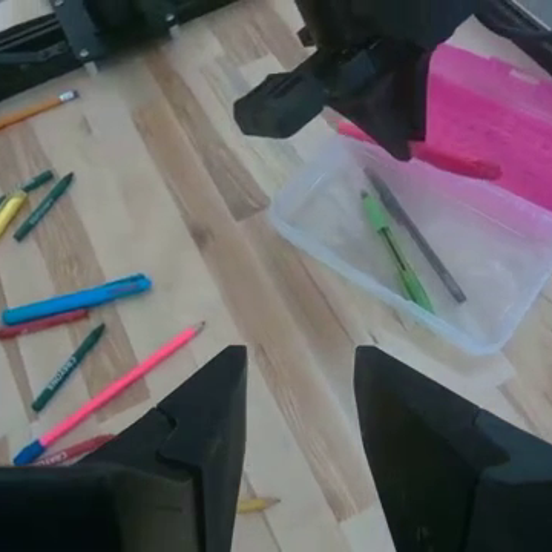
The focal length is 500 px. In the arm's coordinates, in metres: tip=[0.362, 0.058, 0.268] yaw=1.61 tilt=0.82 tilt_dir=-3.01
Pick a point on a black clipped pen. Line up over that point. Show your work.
Black clipped pen: pixel (387, 198)
Where the gripper would land: (307, 475)
Gap right in the image ≈ 0.083 m
Gap up in the image ≈ 0.236 m
Image right, in the arm's axes = (cos(yaw), sin(yaw)) = (cos(1.61), sin(1.61)) = (-0.039, 0.999)
Image up, in the arm's axes = (-sin(yaw), cos(yaw)) = (-0.999, -0.039)
Move = gap right × image right + gap up × image up = 0.083 × (-0.039, 0.999) + 0.236 × (-0.999, -0.039) = (-0.239, 0.074) m
Target = tip + move = (0.362, 0.058) + (-0.239, 0.074) = (0.123, 0.132) m
Length of the move = √((-0.239)² + 0.074²) = 0.250 m
Lined up already (within 0.02 m)? 0.250 ≥ 0.02, so no
